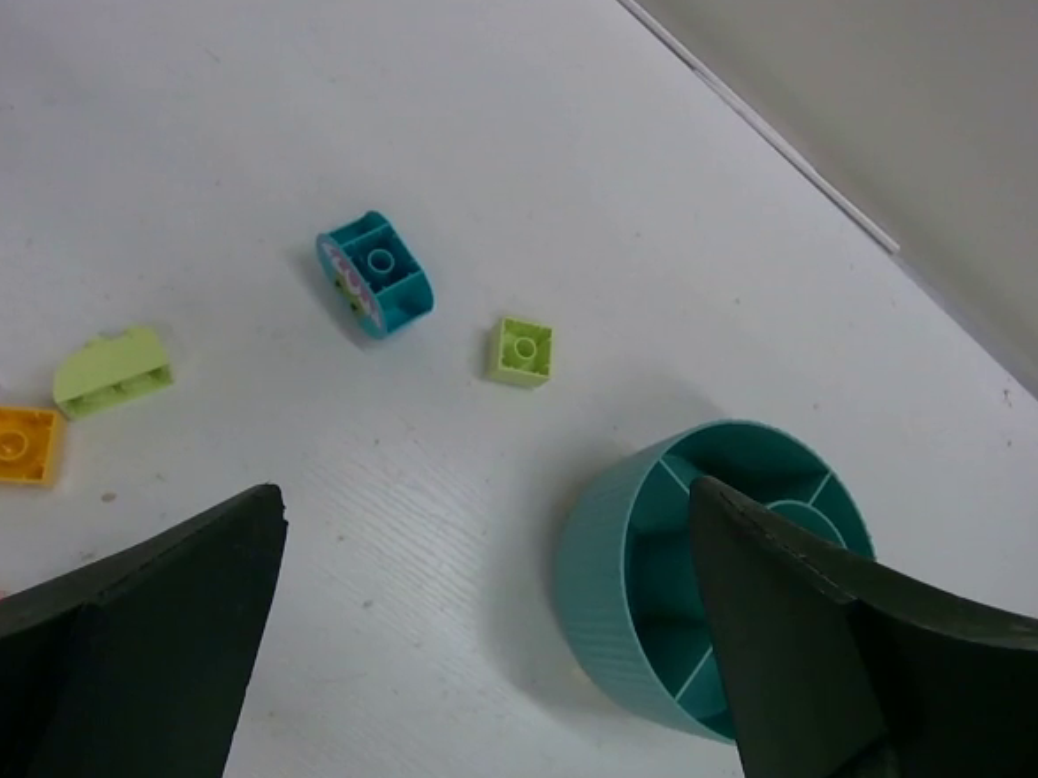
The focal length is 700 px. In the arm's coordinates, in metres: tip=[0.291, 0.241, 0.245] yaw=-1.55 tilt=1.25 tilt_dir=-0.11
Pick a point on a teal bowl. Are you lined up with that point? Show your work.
Teal bowl: pixel (653, 610)
Where the gripper would land if it went straight down: (338, 587)
Error right in the image: about 0.148 m
Error up in the image: about -0.012 m
Image right, in the arm's axes = (cos(yaw), sin(yaw)) = (cos(-1.55), sin(-1.55)) = (0.021, -1.000)
Image up, in the arm's axes = (-sin(yaw), cos(yaw)) = (1.000, 0.021)
Move = error right * image right + error up * image up = 0.148 * (0.021, -1.000) + (-0.012) * (1.000, 0.021) = (-0.009, -0.148) m
Target = tip + move = (0.291, 0.241) + (-0.009, -0.148) = (0.282, 0.093) m
Distance to move = sqrt((-0.009)^2 + (-0.148)^2) = 0.148 m
Lined up (within 0.02 m)? 0.148 >= 0.02, so no
